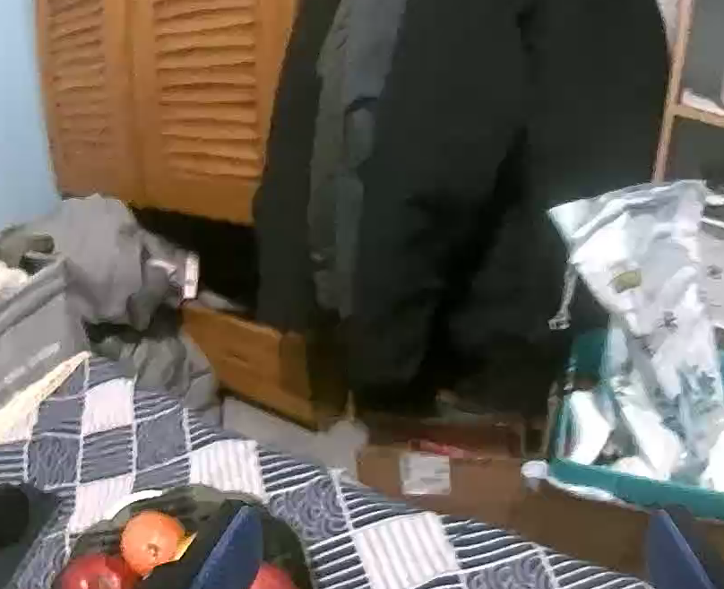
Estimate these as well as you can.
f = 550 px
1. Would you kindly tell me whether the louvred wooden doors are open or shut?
The louvred wooden doors appear to be shut.
2. How far back from the lens is point (425, 341)?
0.723 metres
3. Compute the norm of the vector from point (505, 178) to the spot at (298, 573).
0.483 metres
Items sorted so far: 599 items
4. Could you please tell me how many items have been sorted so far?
599 items
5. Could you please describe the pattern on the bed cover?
It has a patchwork of dark blue and white squares, some with stripes and some with swirls.
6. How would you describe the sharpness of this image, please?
Rather soft and slightly blurry
